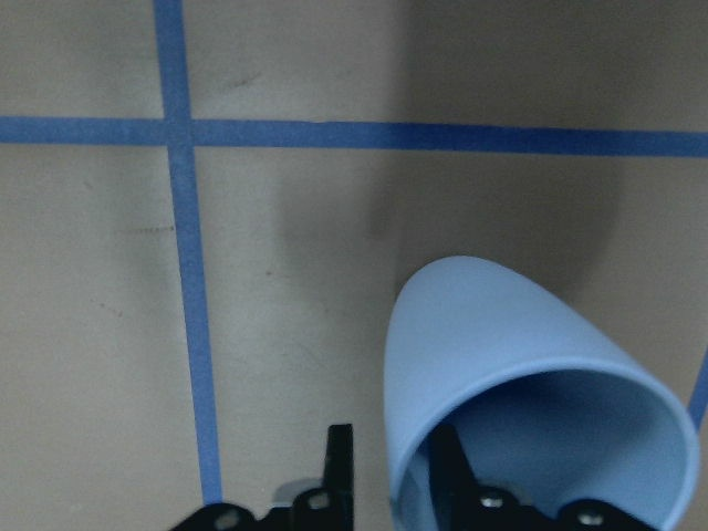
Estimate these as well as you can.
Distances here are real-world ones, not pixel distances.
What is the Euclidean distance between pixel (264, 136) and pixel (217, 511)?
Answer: 13.4 centimeters
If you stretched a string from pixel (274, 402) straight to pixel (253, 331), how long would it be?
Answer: 3.9 centimeters
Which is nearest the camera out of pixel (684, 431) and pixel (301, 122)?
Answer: pixel (684, 431)
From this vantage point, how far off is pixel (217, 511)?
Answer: 10.5 centimeters
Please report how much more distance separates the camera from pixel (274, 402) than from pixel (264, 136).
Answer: 4.7 centimeters
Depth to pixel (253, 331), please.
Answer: 22.7 centimeters
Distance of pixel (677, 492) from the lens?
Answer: 13.5 centimeters
